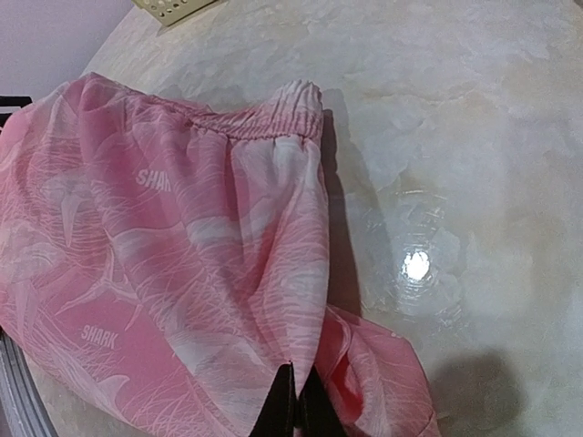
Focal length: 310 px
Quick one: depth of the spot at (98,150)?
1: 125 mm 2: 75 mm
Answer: 1: 125 mm
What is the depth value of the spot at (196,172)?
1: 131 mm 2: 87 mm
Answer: 1: 131 mm
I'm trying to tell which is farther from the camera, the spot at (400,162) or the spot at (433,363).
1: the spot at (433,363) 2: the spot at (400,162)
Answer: 2: the spot at (400,162)
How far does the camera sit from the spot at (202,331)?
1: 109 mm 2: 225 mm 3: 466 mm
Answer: 1: 109 mm
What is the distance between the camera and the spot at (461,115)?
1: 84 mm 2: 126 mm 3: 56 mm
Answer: 2: 126 mm
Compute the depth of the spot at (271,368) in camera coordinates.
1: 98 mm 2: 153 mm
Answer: 1: 98 mm
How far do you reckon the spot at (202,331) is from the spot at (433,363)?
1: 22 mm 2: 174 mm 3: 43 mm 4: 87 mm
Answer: 4: 87 mm
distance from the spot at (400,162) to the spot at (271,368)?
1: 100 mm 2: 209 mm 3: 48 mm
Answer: 1: 100 mm
